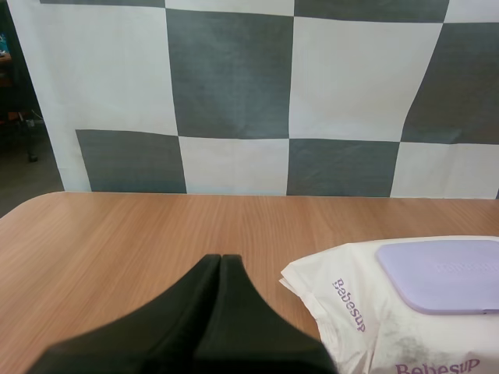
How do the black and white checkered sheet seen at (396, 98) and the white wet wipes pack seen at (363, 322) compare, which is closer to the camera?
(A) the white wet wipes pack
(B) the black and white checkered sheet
A
